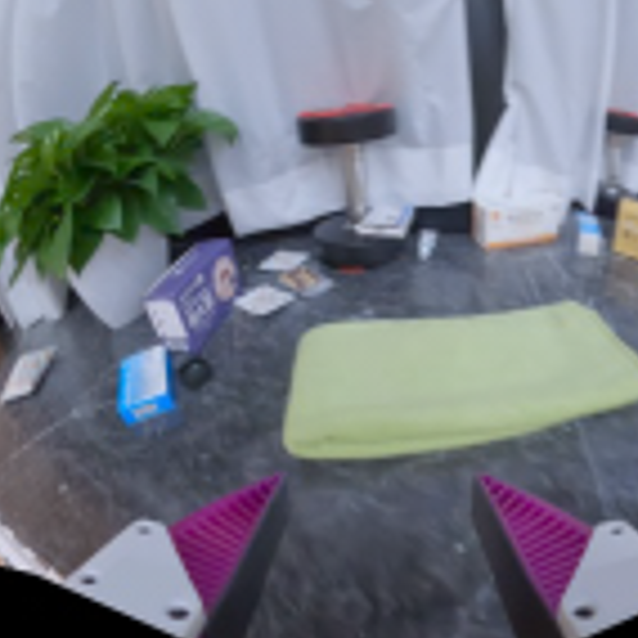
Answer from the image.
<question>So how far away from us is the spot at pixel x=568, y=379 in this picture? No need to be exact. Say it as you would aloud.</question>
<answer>Thirty-four centimetres.</answer>
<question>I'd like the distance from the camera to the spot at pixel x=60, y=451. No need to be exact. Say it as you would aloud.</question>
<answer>Forty-two centimetres.</answer>
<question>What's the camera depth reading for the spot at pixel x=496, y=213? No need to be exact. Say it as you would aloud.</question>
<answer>Sixty-two centimetres.</answer>
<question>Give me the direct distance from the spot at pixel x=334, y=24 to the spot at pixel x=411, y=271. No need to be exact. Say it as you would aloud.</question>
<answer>Forty-four centimetres.</answer>
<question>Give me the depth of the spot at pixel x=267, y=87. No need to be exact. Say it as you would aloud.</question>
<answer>Fifty-eight centimetres.</answer>
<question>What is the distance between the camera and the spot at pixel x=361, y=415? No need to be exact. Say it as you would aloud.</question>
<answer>Thirty-five centimetres.</answer>
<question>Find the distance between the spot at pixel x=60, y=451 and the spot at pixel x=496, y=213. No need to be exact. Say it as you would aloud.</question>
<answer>Seventy-eight centimetres.</answer>
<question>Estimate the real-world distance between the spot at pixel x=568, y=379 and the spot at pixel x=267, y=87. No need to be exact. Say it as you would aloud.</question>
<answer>Sixty-two centimetres.</answer>
